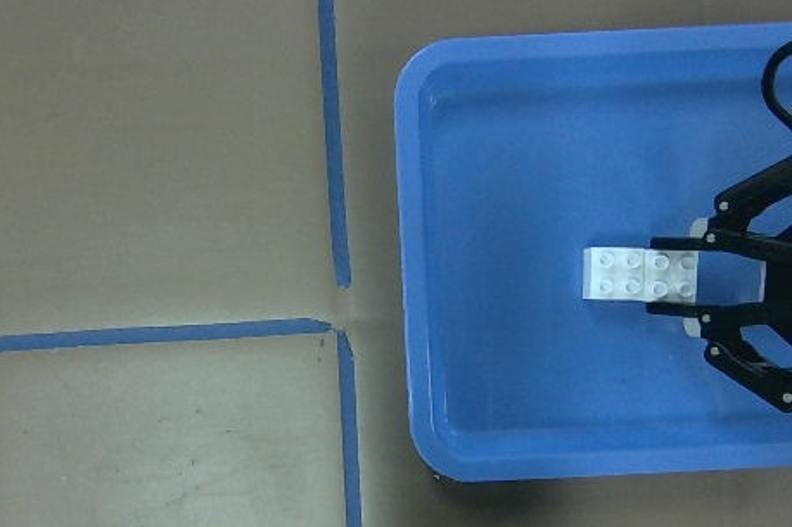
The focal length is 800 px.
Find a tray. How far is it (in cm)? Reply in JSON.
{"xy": [547, 146], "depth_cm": 51.1}
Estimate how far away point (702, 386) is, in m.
0.515
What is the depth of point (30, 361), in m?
0.521
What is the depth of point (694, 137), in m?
0.510
